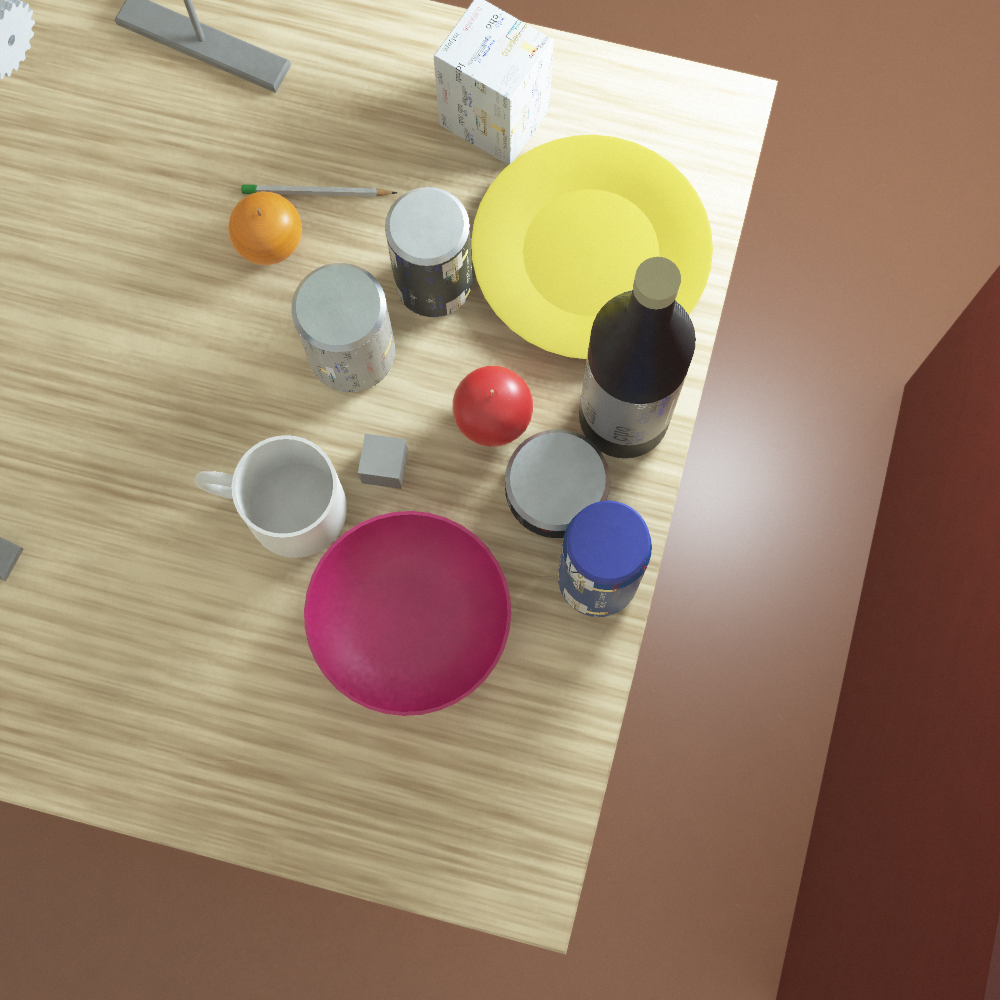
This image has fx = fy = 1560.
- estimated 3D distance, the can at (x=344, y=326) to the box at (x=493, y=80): 24 centimetres
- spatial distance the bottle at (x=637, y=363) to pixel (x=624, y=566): 15 centimetres
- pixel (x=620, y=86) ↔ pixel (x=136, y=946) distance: 115 centimetres
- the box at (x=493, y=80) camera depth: 125 centimetres
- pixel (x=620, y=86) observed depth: 138 centimetres
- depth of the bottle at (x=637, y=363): 109 centimetres
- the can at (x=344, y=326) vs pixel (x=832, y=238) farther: pixel (x=832, y=238)
